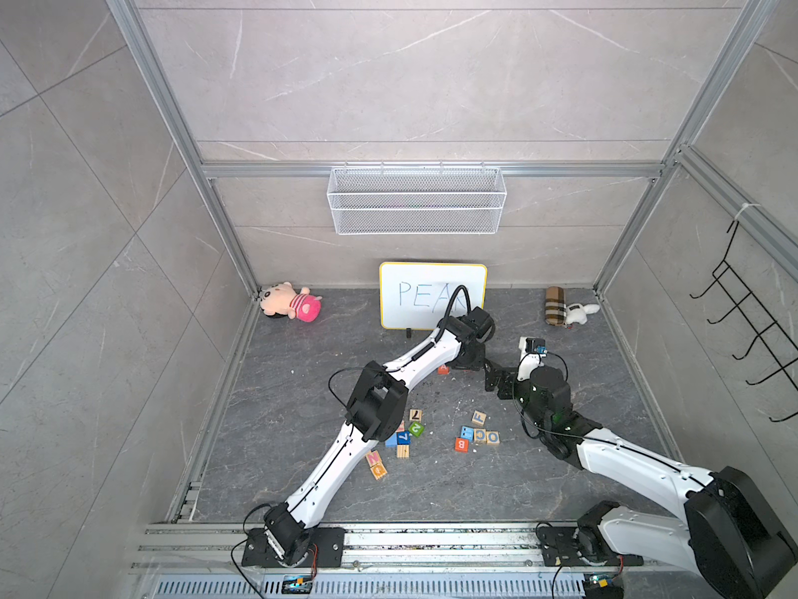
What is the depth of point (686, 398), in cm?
92.5
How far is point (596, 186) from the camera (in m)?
0.994
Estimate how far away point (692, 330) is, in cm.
90.2
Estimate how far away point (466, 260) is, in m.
1.184
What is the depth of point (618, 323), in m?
1.206
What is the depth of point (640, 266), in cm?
108.5
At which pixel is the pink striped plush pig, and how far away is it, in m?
(281, 298), 1.109 m
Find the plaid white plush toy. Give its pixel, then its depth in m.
(557, 313), 1.119 m
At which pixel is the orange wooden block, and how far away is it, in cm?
(378, 470), 84.2 cm
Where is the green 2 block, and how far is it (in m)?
(416, 429), 0.906 m
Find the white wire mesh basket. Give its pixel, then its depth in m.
(357, 206), 0.955 m
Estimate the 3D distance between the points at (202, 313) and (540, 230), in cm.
99.0
